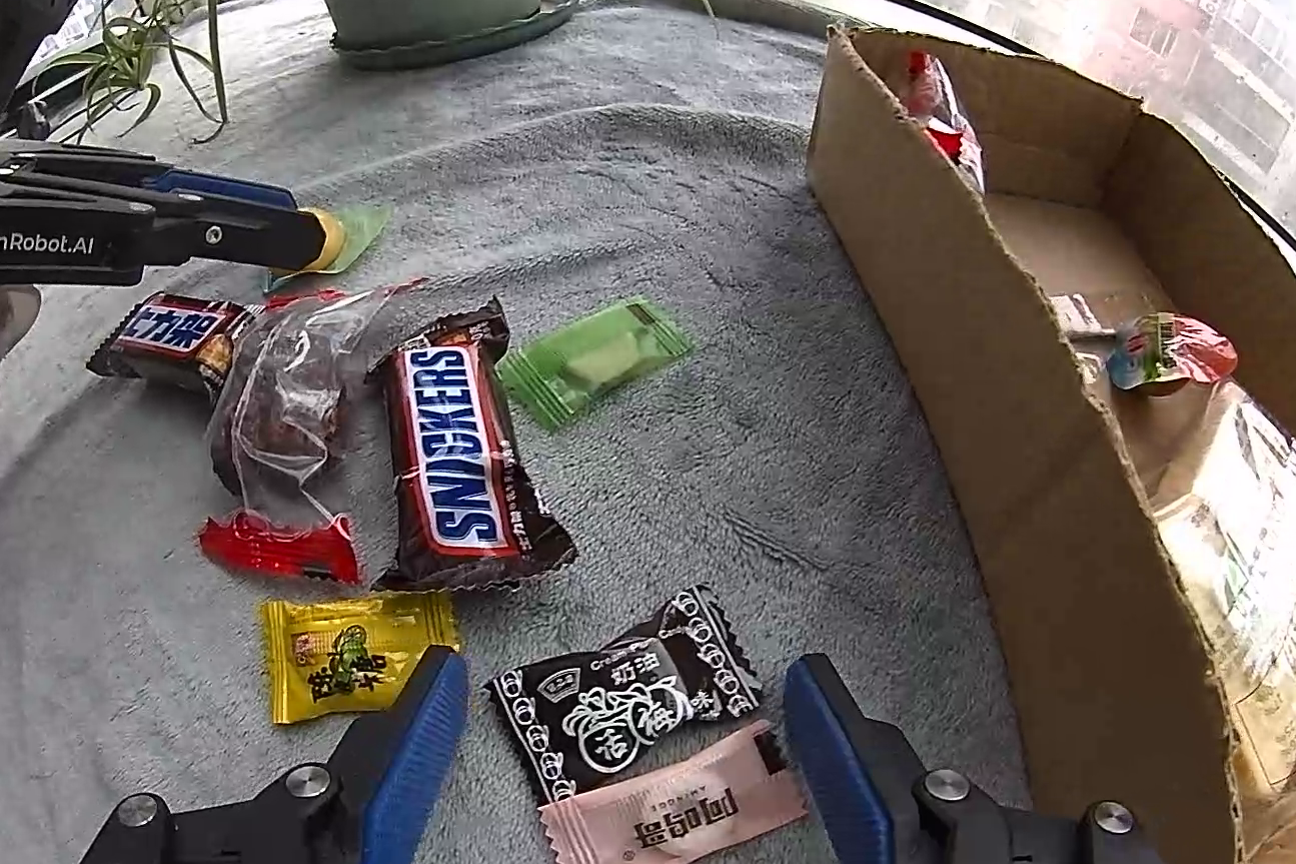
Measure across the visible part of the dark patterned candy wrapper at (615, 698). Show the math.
Physical size ≈ 4.8 cm
Endpoints: (518, 745), (736, 641)
Apparent size = sqrt((736 - 518)^2 + (745 - 641)^2) = 242 px
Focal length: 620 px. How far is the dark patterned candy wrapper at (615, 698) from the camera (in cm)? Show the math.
Depth = focal length * physical size / apparent size = 620 * 4.8 / 242 = 12.3 cm
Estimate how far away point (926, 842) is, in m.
0.07
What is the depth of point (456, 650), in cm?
12.3
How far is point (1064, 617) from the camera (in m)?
0.09
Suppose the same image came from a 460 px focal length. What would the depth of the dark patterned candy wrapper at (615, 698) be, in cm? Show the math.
Depth = focal length * physical size / apparent size = 460 * 4.8 / 242 = 9.1 cm
